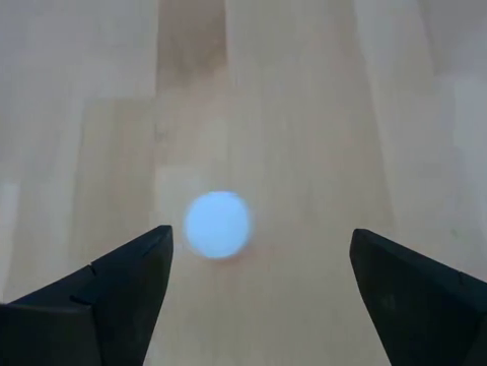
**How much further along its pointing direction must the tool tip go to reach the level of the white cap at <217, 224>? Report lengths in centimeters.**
1.7 cm

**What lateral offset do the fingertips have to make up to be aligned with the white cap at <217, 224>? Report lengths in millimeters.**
16 mm left

